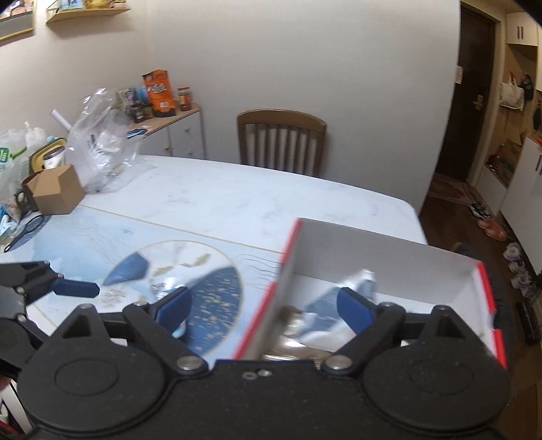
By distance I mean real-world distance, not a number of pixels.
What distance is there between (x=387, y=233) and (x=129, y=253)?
510 millimetres

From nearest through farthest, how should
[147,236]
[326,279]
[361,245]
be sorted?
[361,245] < [326,279] < [147,236]

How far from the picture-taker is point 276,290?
10.40 inches

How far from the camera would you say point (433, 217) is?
181.1 cm

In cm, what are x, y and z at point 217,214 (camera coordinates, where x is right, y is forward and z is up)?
(-10.0, 52.2, 3.6)

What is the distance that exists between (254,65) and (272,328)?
120.1cm

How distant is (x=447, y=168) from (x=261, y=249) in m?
2.939

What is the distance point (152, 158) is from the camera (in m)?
0.771

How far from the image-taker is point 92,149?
25.39 inches

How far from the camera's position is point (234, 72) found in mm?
1095

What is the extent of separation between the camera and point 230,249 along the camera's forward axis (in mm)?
441

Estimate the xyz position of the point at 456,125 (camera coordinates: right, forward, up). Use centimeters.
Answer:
(209.3, 198.9, 116.2)

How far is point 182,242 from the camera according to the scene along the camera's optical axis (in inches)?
17.76

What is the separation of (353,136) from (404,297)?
0.994 meters

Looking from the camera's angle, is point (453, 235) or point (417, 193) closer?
point (417, 193)

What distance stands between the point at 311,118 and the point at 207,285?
984 millimetres

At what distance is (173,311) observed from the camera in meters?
0.109

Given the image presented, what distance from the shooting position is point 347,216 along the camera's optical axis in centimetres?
51.8

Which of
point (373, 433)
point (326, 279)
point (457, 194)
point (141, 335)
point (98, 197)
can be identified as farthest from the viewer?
point (457, 194)

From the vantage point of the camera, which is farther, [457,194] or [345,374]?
[457,194]

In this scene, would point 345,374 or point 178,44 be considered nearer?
point 345,374

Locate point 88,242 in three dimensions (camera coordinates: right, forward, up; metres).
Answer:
(-0.380, 0.446, -0.025)

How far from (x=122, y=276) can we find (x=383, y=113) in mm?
1201
